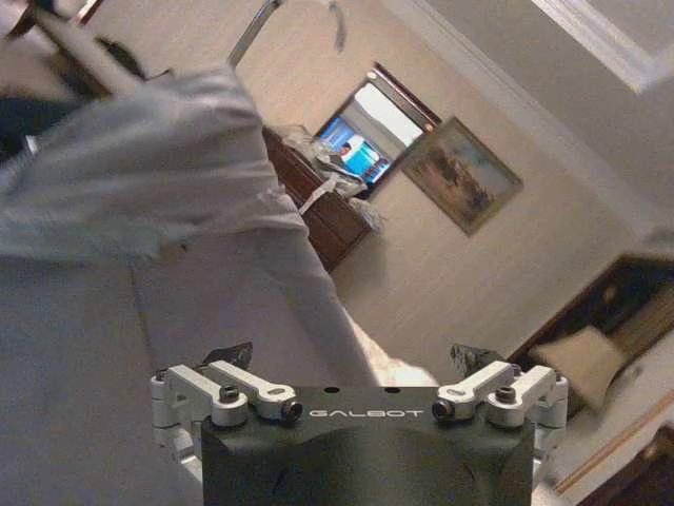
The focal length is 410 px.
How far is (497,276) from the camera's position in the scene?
3516 mm

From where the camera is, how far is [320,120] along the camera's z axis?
365.9 centimetres

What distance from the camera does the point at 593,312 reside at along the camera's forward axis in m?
3.261

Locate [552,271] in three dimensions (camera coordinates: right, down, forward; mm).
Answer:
(1852, 129, 3450)

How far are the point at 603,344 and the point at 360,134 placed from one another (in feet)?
7.833

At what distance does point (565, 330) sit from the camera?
3.297 metres

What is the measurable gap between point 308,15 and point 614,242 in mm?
3254

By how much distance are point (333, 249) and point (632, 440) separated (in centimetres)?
210.1

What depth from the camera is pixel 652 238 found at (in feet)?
10.296

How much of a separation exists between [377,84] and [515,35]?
1111mm

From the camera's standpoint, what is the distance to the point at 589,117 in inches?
116.78

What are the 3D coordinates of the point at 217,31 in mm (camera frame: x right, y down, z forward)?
(-1049, -2060, 3746)

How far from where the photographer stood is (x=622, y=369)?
2.287m

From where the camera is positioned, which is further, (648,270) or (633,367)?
(648,270)

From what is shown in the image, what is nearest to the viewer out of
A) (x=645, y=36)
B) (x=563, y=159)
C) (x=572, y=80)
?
(x=645, y=36)

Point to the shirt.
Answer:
(136,179)

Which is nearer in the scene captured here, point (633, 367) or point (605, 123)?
point (633, 367)

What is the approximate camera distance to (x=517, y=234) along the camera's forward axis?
11.391 ft
